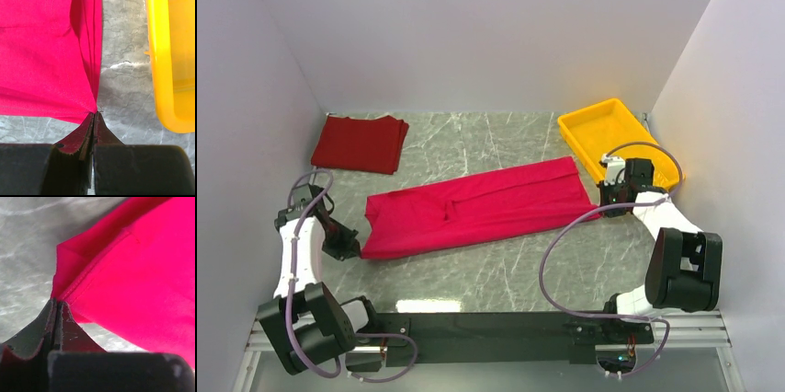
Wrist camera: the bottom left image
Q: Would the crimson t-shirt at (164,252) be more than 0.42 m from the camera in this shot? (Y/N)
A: N
